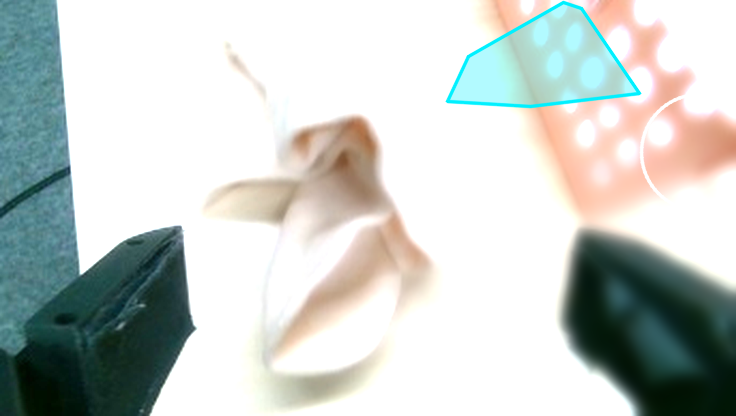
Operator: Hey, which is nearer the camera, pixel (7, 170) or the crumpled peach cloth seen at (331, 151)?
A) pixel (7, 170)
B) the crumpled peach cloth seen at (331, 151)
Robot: B
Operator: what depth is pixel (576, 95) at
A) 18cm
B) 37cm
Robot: A
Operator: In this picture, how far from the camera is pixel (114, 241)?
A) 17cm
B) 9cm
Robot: A
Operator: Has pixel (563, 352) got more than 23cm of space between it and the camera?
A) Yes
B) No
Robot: B
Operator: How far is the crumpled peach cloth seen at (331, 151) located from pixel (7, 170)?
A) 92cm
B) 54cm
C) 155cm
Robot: A
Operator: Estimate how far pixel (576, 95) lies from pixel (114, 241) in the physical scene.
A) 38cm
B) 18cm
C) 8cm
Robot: B
